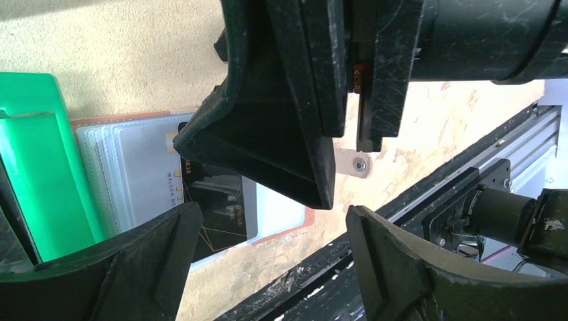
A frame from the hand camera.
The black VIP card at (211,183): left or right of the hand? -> left
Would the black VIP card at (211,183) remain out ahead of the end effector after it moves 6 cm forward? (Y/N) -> N
